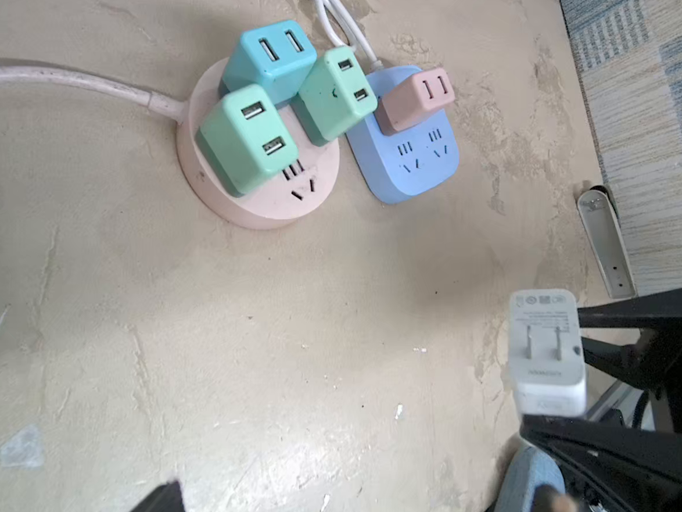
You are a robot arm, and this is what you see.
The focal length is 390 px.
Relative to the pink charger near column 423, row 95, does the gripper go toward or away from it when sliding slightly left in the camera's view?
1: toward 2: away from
2

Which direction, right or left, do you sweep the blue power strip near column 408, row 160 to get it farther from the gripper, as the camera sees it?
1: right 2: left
1

